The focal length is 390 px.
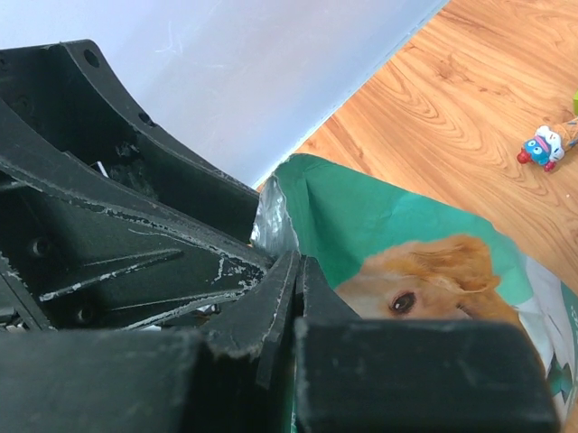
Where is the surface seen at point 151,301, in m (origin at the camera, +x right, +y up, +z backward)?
(-0.052, -0.032, -0.150)

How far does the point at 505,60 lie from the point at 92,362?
1.972ft

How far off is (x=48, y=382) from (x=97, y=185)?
10.8cm

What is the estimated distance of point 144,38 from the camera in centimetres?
54.4

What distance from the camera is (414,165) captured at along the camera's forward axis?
527mm

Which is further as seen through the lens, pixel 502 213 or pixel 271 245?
pixel 502 213

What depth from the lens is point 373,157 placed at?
1.889 ft

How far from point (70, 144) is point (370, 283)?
13.9cm

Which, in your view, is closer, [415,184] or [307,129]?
[415,184]

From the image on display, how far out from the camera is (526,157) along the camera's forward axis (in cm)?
41.0

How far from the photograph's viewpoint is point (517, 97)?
1.541 ft

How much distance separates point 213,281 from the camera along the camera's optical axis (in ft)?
0.469

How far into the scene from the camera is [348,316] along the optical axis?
85mm

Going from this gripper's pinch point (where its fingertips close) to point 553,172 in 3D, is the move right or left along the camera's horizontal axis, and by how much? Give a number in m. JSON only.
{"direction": "right", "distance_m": 0.293}

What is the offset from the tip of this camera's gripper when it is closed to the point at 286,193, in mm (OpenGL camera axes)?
(-5, 26, -9)

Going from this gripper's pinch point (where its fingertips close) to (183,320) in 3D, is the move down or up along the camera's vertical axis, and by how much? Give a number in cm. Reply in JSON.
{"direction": "down", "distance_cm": 2.2}

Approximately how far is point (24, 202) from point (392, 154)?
494 mm

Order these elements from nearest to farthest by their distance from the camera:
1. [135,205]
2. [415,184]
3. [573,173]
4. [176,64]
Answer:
[135,205] < [573,173] < [415,184] < [176,64]

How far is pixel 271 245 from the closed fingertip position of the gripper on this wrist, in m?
0.012

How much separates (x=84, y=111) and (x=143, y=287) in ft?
0.253

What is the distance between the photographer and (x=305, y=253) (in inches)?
5.97

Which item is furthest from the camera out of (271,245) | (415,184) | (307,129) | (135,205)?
(307,129)

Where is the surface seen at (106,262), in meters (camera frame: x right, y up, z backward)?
(-0.065, -0.016, -0.143)

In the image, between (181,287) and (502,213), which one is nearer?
(181,287)

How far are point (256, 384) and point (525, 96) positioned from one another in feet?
1.759

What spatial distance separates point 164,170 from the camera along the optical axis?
0.170 m

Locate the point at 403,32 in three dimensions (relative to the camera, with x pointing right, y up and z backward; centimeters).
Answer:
(19.7, 31.7, -64.9)
